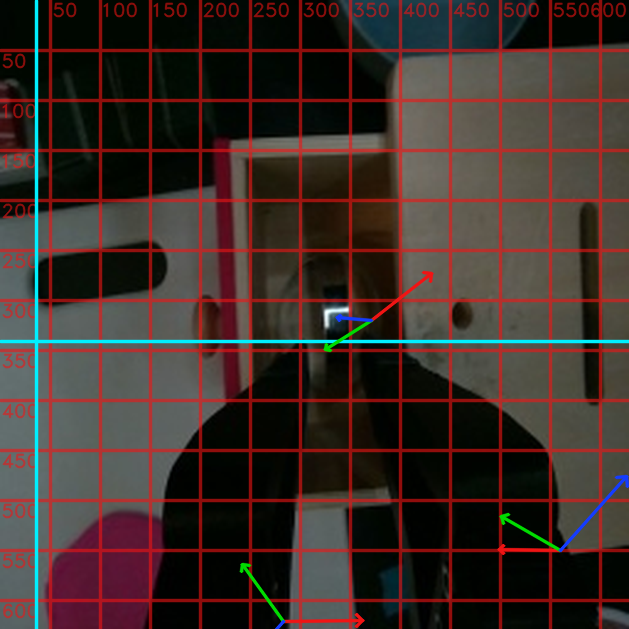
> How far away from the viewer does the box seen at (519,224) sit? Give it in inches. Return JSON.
{"answer_in": 6.2}
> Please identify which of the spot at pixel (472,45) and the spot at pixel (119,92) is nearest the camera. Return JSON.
{"answer": "spot at pixel (119,92)"}
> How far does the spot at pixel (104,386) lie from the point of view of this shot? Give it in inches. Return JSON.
{"answer_in": 9.9}
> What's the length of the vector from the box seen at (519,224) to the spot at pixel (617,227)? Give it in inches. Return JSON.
{"answer_in": 1.7}
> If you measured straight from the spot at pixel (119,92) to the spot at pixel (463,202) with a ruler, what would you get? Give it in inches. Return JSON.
{"answer_in": 7.8}
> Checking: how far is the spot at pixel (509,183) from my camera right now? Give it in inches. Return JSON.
{"answer_in": 6.2}
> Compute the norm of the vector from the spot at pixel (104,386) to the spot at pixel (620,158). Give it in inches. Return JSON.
{"answer_in": 11.6}
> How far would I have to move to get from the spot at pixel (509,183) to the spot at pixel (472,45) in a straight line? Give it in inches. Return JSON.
{"answer_in": 5.7}
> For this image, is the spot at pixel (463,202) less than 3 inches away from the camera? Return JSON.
{"answer": false}
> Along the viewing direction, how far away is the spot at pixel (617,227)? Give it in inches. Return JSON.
{"answer_in": 6.3}
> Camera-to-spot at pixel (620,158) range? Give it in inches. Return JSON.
{"answer_in": 6.4}
